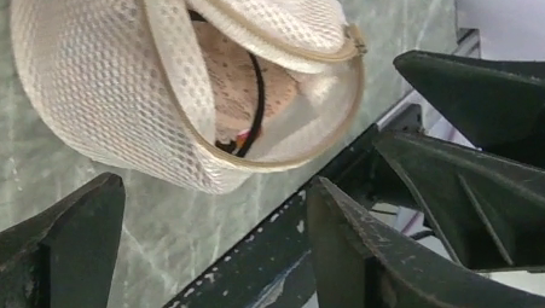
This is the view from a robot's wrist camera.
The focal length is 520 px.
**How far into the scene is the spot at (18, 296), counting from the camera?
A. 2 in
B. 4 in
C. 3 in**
C

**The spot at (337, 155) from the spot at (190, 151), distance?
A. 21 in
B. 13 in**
B

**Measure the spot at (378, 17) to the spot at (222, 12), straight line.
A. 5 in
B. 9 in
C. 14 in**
C

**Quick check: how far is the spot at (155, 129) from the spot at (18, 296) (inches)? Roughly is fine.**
6 in

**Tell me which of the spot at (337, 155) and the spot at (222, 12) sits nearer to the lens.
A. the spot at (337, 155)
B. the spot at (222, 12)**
B

